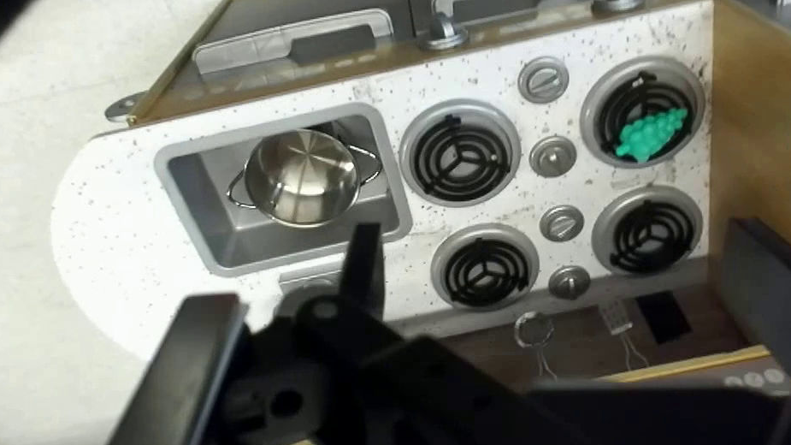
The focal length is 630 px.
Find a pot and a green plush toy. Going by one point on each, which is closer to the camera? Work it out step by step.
Pot: at (303, 178), depth ≈ 72.6 cm
Green plush toy: at (650, 135), depth ≈ 65.4 cm
Depths: 65.4 < 72.6
Answer: green plush toy
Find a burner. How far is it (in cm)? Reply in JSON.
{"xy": [635, 95], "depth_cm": 67.2}
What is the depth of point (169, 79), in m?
0.75
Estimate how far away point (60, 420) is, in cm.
162.4
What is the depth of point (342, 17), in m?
0.75
